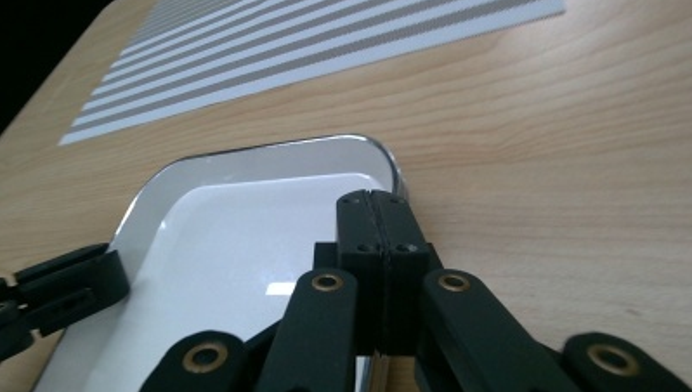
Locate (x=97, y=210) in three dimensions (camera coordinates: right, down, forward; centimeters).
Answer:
(-18.5, 1.1, 27.5)

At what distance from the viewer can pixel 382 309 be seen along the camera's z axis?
8.1 centimetres

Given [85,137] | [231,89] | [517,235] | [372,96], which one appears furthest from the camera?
[85,137]

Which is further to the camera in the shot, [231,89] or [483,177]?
[231,89]

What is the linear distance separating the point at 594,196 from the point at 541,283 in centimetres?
3.8

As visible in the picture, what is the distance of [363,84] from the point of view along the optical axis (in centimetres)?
22.3

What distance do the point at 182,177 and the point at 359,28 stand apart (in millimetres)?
152

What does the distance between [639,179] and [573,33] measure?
8.4 cm

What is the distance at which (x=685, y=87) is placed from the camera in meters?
0.143

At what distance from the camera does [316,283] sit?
7.3 centimetres

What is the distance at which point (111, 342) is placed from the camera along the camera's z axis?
0.613 feet

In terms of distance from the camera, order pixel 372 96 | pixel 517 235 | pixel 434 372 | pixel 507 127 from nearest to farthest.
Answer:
pixel 434 372 → pixel 517 235 → pixel 507 127 → pixel 372 96

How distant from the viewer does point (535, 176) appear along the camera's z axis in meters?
0.149

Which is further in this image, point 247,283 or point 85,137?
point 85,137

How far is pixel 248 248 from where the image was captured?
188 mm

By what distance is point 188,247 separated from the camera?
0.662 ft

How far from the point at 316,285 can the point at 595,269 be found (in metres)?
0.100

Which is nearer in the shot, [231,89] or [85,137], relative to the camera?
[231,89]

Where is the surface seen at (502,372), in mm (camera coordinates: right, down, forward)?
(21, 24, 50)

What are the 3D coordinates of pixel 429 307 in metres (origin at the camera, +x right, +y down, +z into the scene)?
(0.015, 0.021, 0.070)

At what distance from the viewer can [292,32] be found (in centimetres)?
29.4

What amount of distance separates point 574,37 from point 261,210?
0.172m

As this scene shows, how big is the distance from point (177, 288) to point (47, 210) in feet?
0.683
